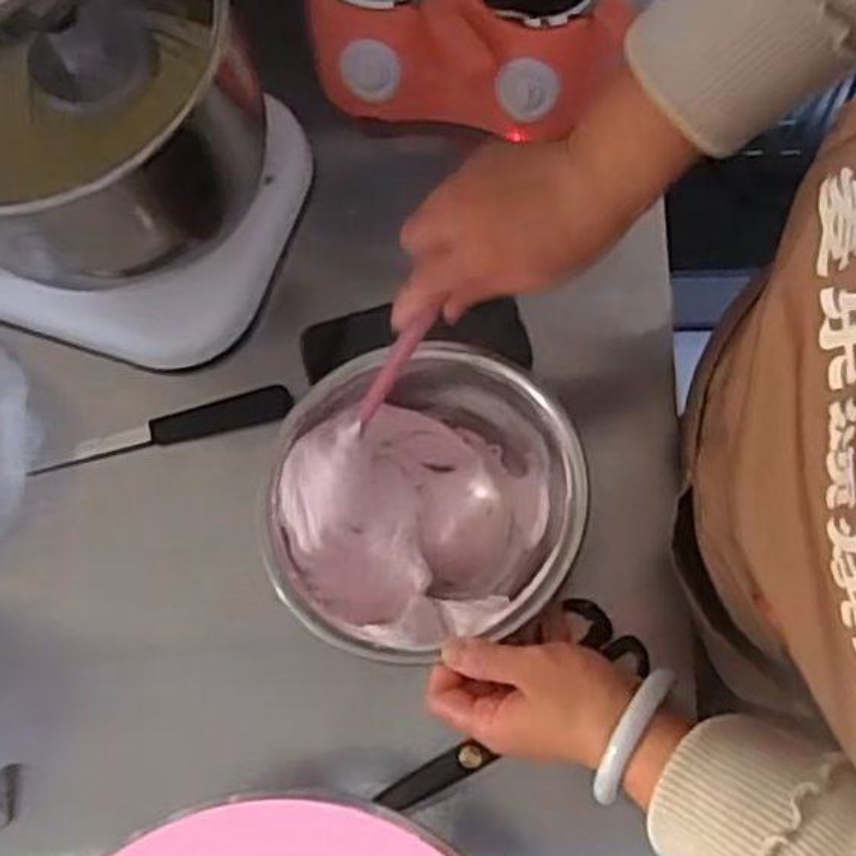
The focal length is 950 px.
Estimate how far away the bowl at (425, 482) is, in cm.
61.4
